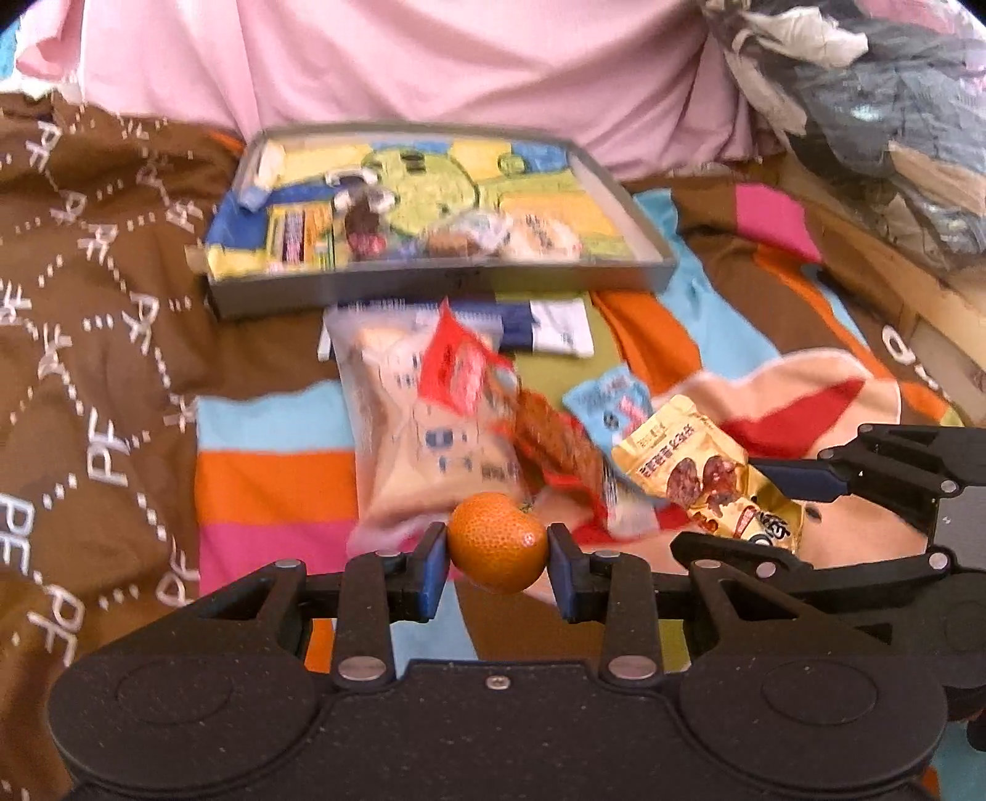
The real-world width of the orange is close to 3.5 cm.
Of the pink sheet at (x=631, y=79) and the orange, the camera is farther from the pink sheet.
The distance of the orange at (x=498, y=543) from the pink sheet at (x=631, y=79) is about 57.3 cm.
